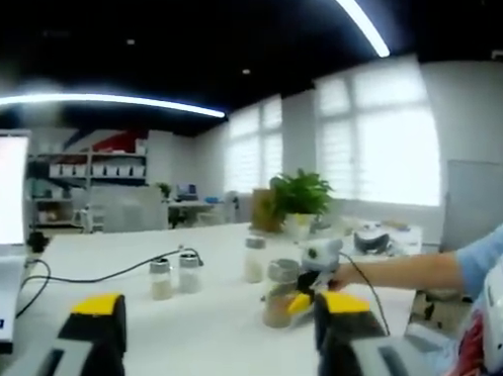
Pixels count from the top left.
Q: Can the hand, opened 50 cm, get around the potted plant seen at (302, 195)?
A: Yes
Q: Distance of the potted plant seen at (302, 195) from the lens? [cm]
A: 102.9 cm.
